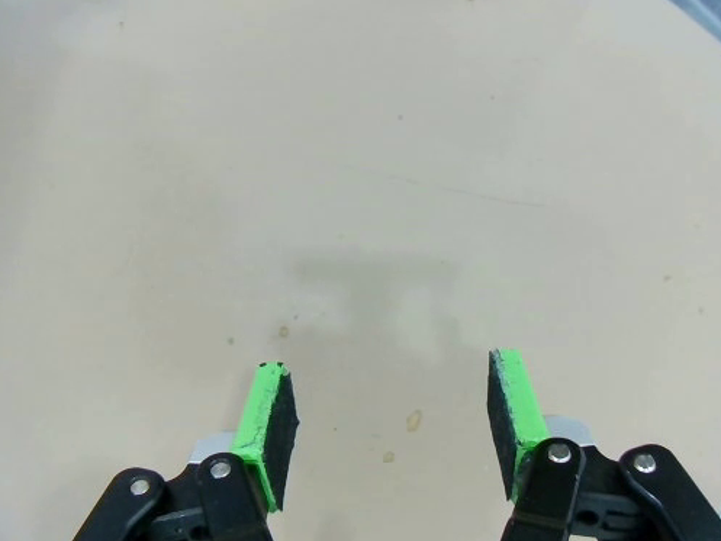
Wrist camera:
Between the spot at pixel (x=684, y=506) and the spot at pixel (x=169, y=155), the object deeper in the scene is the spot at pixel (x=169, y=155).
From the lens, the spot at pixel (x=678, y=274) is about 10.5 inches away.
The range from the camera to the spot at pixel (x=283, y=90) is 10.0 inches.
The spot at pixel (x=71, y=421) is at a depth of 9.5 inches.
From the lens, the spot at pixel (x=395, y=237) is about 10.1 inches away.
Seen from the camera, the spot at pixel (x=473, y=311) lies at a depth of 10.1 inches.
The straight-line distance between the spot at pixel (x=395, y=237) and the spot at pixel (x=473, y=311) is 2.1 inches.
